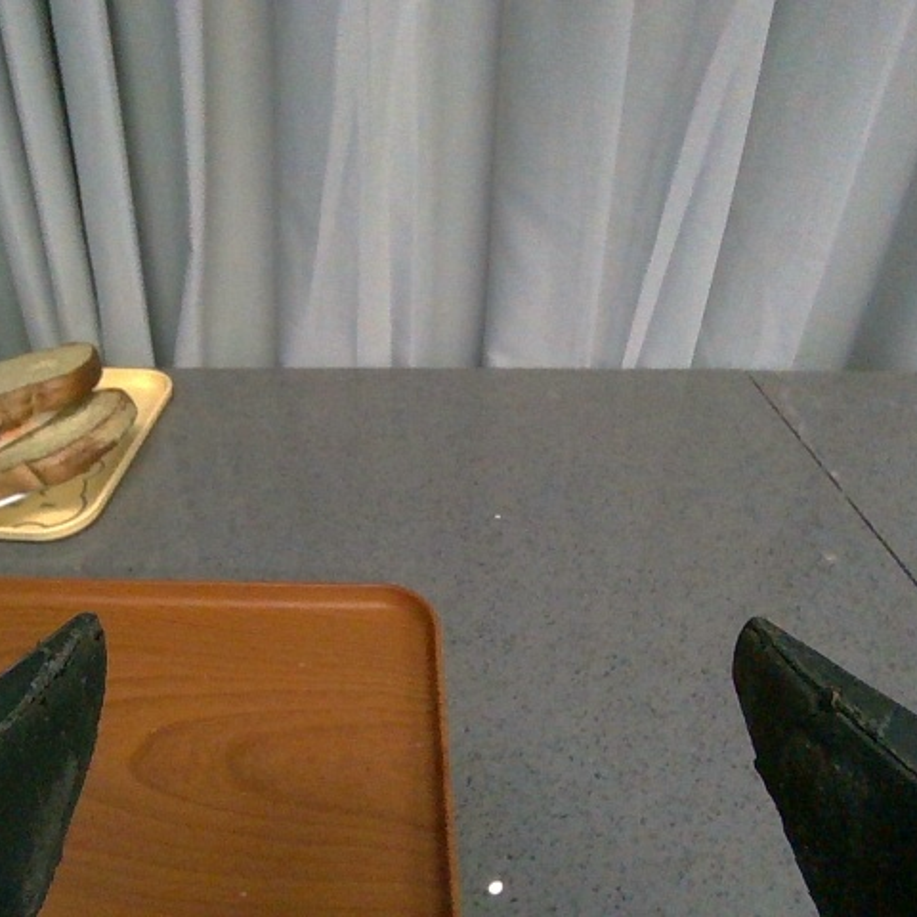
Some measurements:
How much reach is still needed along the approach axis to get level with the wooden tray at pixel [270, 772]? 15.6 centimeters
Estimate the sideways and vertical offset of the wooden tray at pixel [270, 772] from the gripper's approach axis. Left by 4.9 centimeters / down by 22.7 centimeters
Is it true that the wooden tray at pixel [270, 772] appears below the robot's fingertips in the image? Yes
